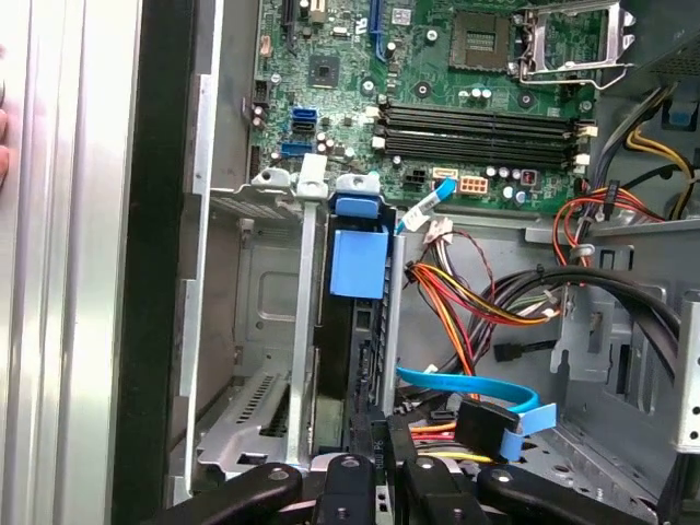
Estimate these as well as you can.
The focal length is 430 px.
As far as I can tell, the disk at (359,349) is 17.8cm from the camera.
The distance from the camera to pixel (403,396) is 26.4cm.
Measured from the camera, pixel (381,353) is 18.3cm away.
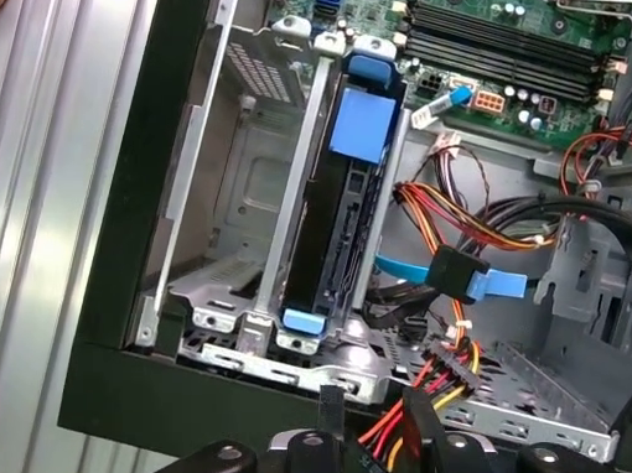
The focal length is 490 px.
As far as I can tell, the disk at (342,216) is 20.3cm from the camera.
The distance from the camera to pixel (6,120) is 36.0cm.
Measured from the camera, pixel (185,349) is 19.5cm away.
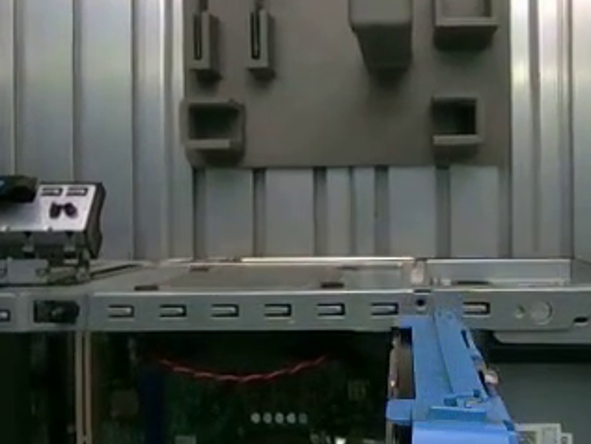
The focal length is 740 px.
As far as I can tell, pixel (515,71) is 45.7cm from the camera.
The distance from the camera to pixel (463,62) is 45.6cm.
Measured from the camera, pixel (105,69) is 49.9cm away.
